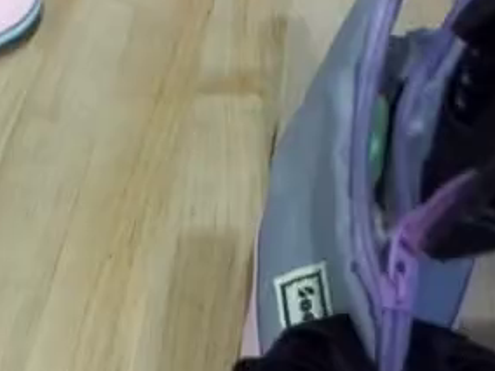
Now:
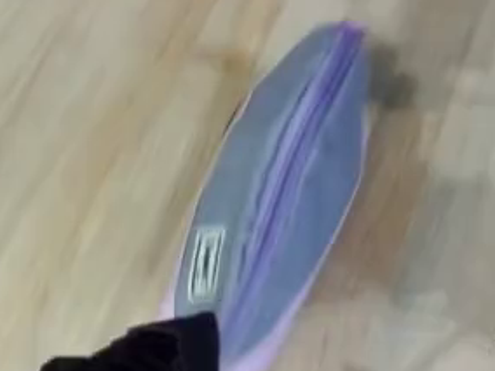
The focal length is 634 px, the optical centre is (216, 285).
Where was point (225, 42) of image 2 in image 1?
[233, 67]
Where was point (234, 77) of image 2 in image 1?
[256, 98]
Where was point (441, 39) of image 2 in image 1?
hidden
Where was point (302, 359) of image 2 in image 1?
out of view
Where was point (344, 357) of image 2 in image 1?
out of view
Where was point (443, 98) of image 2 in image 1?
out of view
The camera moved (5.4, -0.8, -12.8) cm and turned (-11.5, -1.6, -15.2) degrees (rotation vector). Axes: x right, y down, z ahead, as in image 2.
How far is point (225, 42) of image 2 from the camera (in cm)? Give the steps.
In image 1: (233, 67)
Lens distortion: small
With the camera's turn undone = (233, 67) rotated by (11.5, 1.6, 15.2) degrees = (333, -71)
Disparity in y = -71 - 42 = -113 px
Pixels from centre = -71 - 285 = -356 px
Depth = (focal length × move down - pixels from centre × move ahead) / disparity = (634 × (-0.8) - (-356) × (-12.8)) / (-113) = (-507.2 - 4556.8) / (-113) = -5064 / (-113) = 44.8 cm
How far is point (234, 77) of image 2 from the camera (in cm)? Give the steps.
In image 1: (256, 98)
Lens distortion: small
With the camera's turn undone = (256, 98) rotated by (11.5, 1.6, 15.2) degrees = (347, -29)
Disparity in x = 347 - 234 = 113 px
Pixels from centre = 347 - 216 = 131 px
Depth = (focal length × move right - pixels from centre × move ahead) / disparity = (634 × 5.4 - 131 × (-12.8)) / 113 = (3423.6 - (-1676.8)) / 113 = 5100.4 / 113 = 45.1 cm
